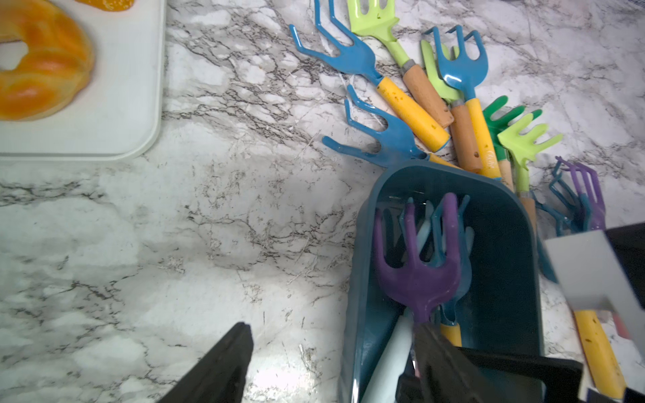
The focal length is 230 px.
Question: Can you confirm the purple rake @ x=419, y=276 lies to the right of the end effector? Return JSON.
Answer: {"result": true}

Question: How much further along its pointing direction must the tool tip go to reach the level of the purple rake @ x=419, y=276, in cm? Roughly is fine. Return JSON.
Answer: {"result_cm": 9}

